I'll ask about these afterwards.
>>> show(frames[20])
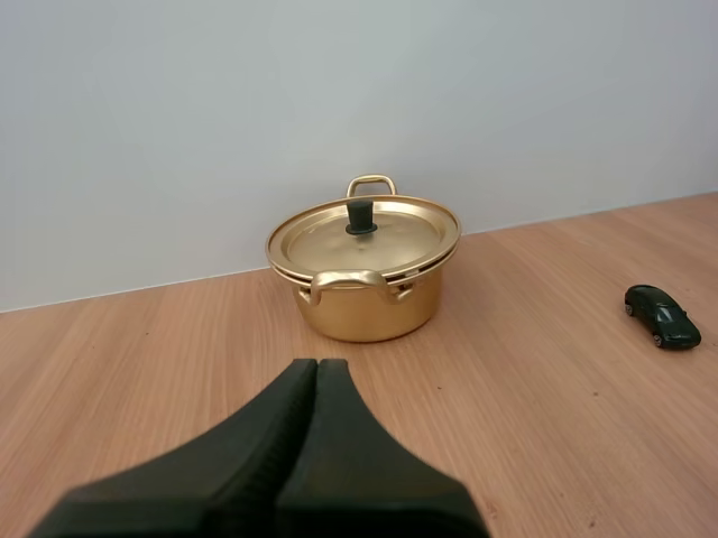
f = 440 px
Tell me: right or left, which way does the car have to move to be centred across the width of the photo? left
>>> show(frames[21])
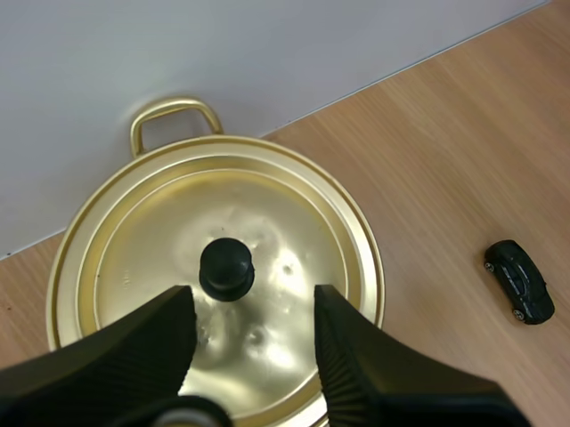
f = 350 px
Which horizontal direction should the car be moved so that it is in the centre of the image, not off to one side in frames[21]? left
